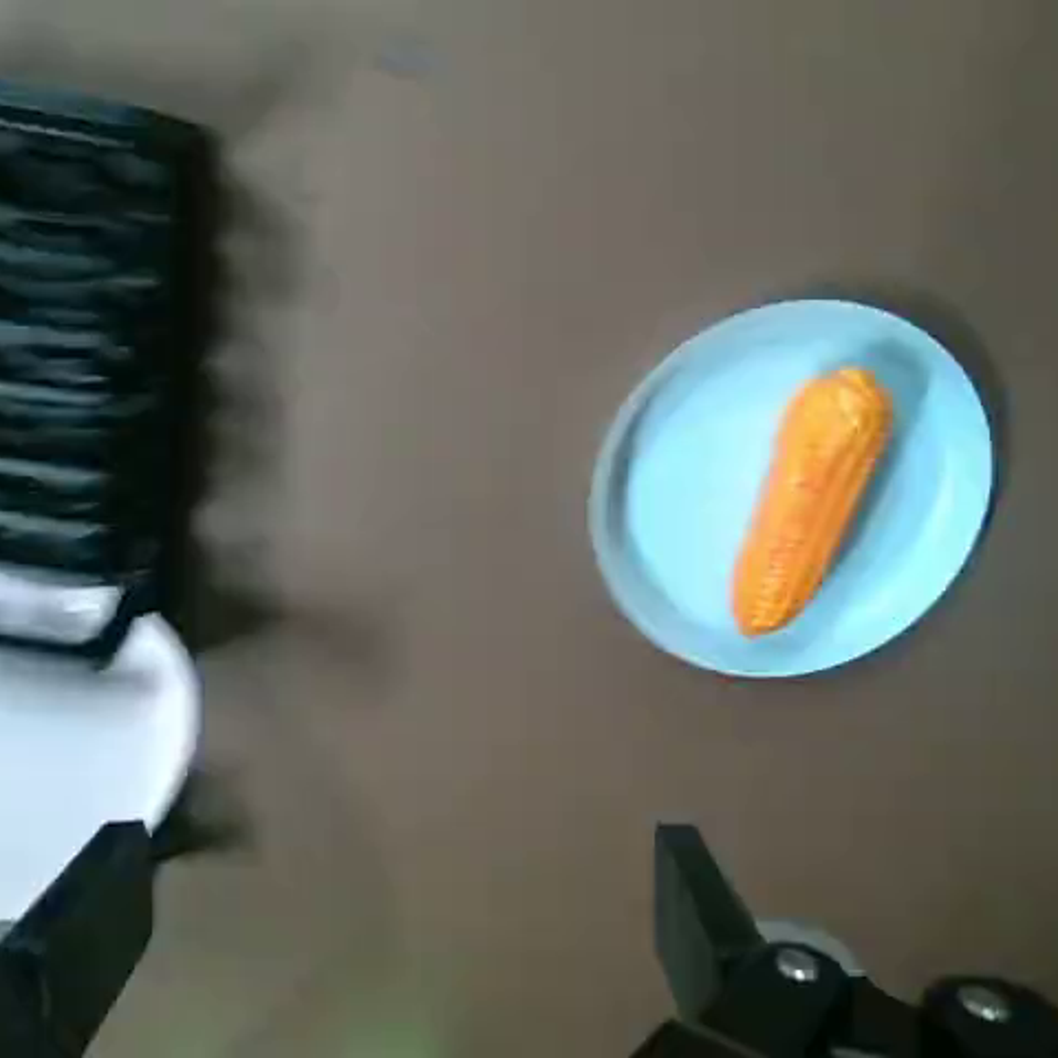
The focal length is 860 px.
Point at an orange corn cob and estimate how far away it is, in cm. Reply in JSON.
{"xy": [832, 439], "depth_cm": 36.2}
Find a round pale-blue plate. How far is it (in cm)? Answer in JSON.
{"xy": [684, 461], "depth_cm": 41.0}
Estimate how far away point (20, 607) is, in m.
0.398
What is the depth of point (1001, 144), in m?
0.362
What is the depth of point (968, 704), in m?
0.459
